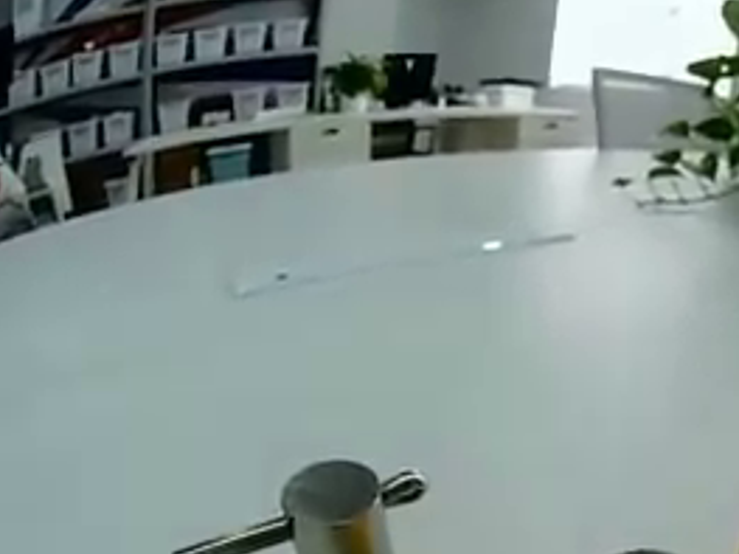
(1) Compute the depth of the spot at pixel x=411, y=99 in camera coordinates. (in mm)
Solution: I'd estimate 3696 millimeters.
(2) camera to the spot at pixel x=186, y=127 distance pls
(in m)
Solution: Its depth is about 4.749 meters.
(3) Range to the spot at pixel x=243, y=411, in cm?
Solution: 26.6 centimeters, roughly.
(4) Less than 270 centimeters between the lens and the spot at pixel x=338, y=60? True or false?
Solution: false
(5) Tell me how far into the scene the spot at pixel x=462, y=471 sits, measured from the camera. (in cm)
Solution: Looks like 20.7 centimeters.
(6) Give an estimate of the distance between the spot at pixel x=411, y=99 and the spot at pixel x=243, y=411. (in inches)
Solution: That's roughly 143.1 inches.
